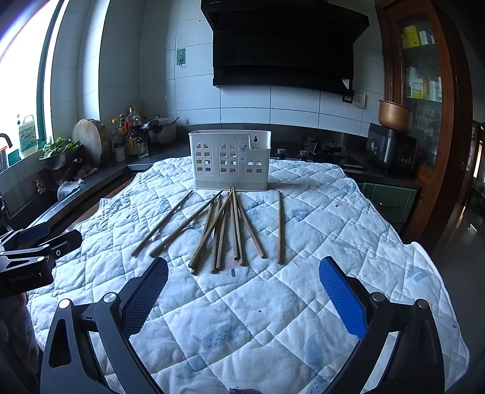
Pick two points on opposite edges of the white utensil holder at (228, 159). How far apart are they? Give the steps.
True size ≈ 18.4 cm
Opposite edges: (192, 158), (269, 161)
Size in pixels = √((269 - 192)² + (161 - 158)²) = 77 px
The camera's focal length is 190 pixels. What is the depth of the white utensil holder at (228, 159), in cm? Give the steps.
Depth = focal length × true size / size in pixels = 190 × 18.4 / 77 = 45.4 cm
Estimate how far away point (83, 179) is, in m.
0.652
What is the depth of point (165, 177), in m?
0.563
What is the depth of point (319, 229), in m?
0.322
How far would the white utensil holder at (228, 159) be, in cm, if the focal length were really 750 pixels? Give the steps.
Depth = focal length × true size / size in pixels = 750 × 18.4 / 77 = 179.2 cm
